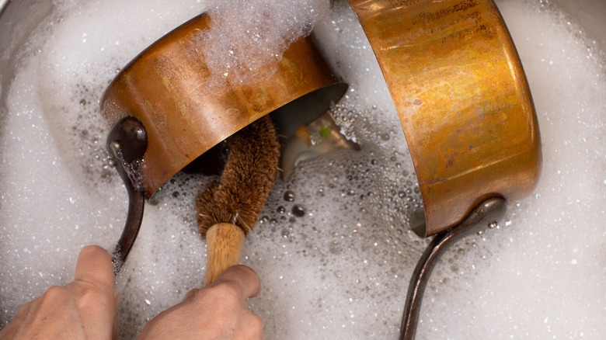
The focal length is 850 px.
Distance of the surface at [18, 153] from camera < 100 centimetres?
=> yes
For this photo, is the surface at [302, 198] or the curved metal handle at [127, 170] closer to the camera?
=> curved metal handle at [127, 170]
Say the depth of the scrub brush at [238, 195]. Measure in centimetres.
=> 55.2
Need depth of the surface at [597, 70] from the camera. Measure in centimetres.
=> 58.0
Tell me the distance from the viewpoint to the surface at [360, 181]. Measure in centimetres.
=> 61.0
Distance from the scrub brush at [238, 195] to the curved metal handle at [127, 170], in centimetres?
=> 7.4
